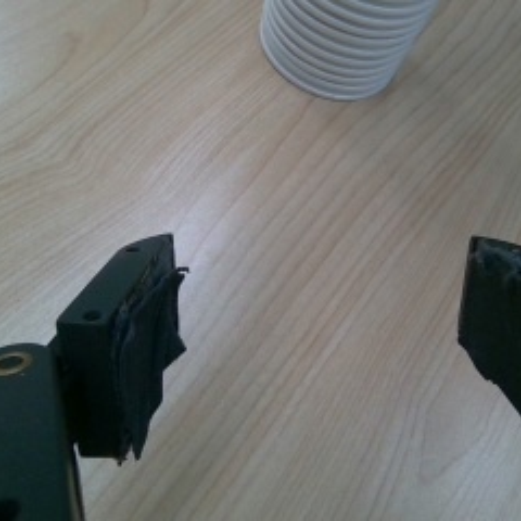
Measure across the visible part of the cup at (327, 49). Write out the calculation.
True size ≈ 6.7 cm
Edges: (263, 49), (409, 49)
Size in the image = 409 - 263 = 146 px
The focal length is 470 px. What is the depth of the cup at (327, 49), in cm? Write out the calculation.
Depth = focal length * true size / size in the image = 470 * 6.7 / 146 = 21.6 cm
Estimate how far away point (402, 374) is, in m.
0.176
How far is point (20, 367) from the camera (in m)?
0.066
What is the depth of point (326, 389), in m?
0.167
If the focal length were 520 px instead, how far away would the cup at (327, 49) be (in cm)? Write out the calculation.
Depth = focal length * true size / size in the image = 520 * 6.7 / 146 = 23.9 cm
